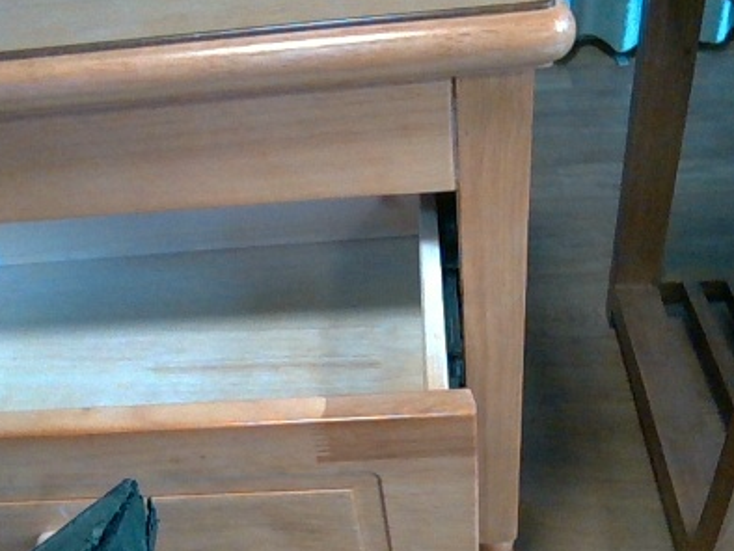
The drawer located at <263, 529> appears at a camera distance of 0.313 meters.
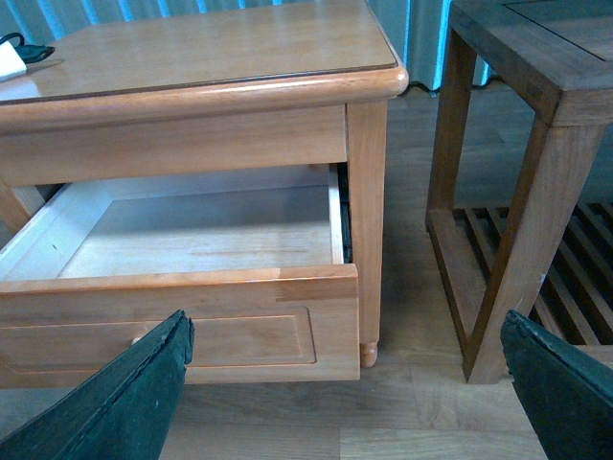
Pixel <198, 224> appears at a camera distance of 0.515 meters.
